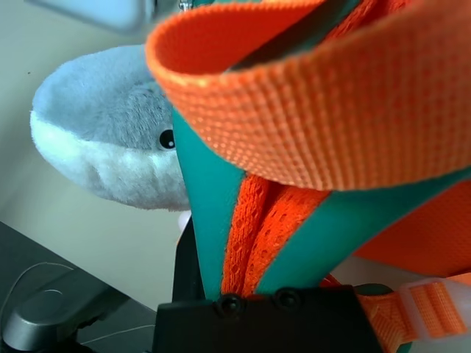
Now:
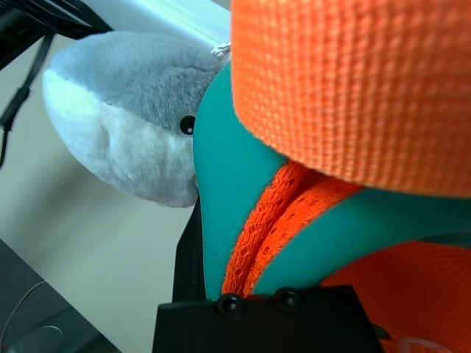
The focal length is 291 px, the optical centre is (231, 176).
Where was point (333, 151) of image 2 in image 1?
moved
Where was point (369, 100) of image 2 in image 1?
moved
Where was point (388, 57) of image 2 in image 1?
moved
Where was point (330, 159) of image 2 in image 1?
moved
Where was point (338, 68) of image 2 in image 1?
moved
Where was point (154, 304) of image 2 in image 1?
[149, 249]
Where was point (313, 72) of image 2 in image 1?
moved
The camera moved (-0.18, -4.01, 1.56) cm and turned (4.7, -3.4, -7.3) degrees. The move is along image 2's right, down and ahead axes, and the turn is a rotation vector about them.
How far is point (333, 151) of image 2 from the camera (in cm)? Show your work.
Match in image 1: it moved, so can't triangulate
Depth ≈ 5.0 cm
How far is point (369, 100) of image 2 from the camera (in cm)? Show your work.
Match in image 1: it moved, so can't triangulate
Depth ≈ 4.5 cm
